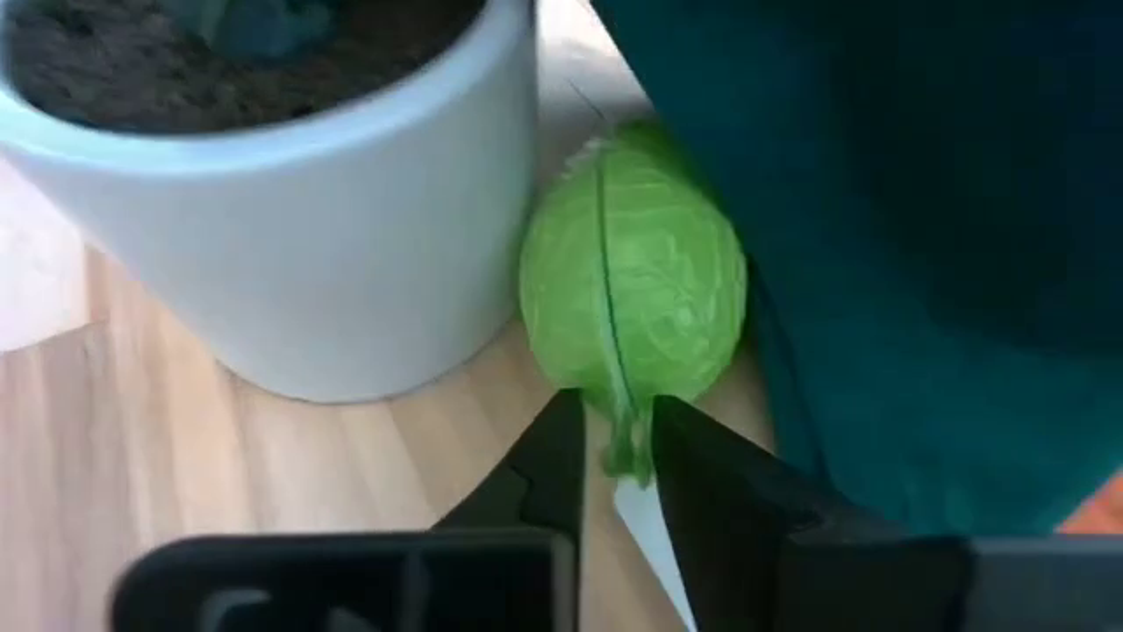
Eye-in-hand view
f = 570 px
(1) The white pot @ x=279, y=193 lands on which side, left or right, if the image is flipped side-to-side?
Solution: Right.
(2) Suppose two copies of the white pot @ x=279, y=193 slid sideways at the same speed in opposite directions. Which way, left or right, is the one that exits the photo first going?
Solution: Left.
